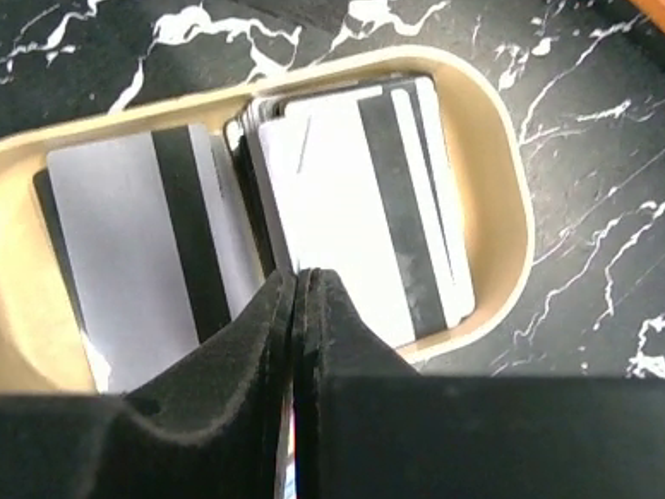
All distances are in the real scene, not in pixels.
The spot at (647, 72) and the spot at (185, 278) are 0.21 m apart.
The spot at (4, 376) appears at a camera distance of 0.22 m.
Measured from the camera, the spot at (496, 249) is 0.24 m away.
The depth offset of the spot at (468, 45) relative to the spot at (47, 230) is 0.04 m.
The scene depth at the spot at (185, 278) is 0.24 m.
